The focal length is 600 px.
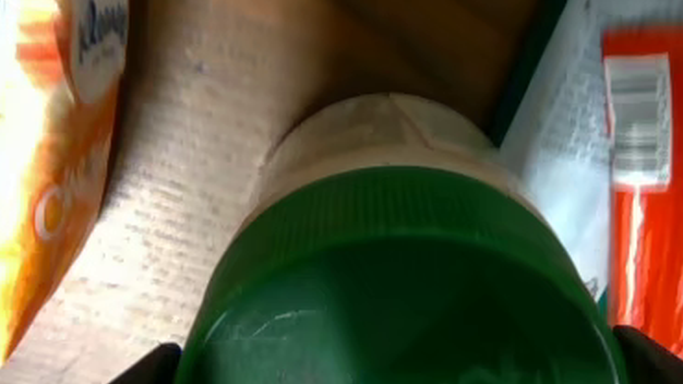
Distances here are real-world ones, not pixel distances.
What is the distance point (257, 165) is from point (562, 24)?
0.279 feet

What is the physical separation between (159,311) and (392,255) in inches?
4.57

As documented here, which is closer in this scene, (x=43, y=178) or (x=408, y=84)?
(x=43, y=178)

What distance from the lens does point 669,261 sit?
0.510 feet

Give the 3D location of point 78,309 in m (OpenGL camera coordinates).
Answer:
(-0.072, -0.032, -0.171)

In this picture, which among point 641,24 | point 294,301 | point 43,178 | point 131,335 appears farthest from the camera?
point 131,335

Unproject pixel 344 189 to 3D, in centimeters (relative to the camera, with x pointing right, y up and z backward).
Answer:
(0.1, 0.0, -8.7)

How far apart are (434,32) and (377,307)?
3.63 inches

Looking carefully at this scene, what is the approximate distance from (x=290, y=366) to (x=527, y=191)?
99 millimetres

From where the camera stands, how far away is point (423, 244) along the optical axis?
0.075m

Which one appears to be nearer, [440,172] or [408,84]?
[440,172]

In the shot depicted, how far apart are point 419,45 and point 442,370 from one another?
0.093m

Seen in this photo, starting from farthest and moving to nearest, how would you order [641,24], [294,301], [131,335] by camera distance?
1. [131,335]
2. [641,24]
3. [294,301]

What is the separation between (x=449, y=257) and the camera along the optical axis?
0.248 feet

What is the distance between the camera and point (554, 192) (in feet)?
0.521

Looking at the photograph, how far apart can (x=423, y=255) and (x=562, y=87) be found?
3.64 inches

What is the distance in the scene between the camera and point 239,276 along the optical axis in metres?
0.080

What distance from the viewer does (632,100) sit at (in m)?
0.143

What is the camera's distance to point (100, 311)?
172 mm

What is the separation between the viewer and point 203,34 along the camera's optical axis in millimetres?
145

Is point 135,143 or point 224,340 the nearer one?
point 224,340

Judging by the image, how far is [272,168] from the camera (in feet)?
0.454

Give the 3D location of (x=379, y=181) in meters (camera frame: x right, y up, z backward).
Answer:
(0.006, 0.002, -0.087)
